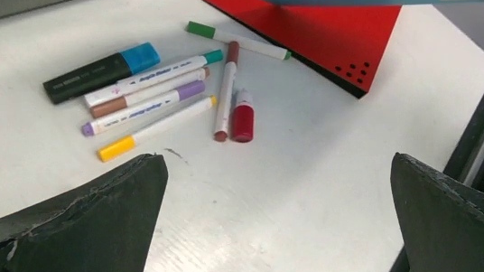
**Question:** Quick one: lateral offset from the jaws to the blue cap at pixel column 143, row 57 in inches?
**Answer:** From here, 5.3 inches left.

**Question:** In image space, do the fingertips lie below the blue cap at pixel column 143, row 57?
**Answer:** Yes.

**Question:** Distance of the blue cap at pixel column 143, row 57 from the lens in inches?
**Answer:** That's 15.1 inches.

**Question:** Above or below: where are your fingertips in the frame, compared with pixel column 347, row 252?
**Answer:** In the frame, the fingertips are above pixel column 347, row 252.

